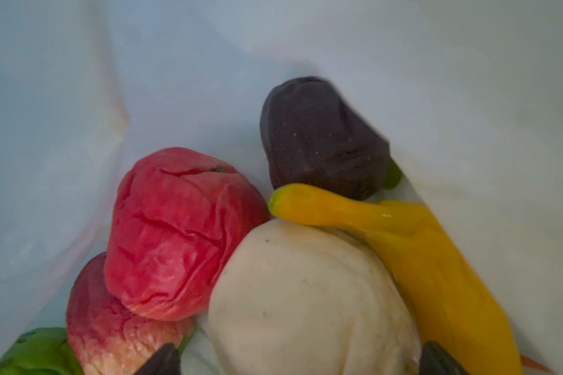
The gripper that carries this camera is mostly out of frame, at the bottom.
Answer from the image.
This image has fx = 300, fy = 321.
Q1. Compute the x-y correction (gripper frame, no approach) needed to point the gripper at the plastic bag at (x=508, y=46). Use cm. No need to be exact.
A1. right: 10 centimeters, up: 8 centimeters

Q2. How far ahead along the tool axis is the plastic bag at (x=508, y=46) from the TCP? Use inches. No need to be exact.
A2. 4 inches

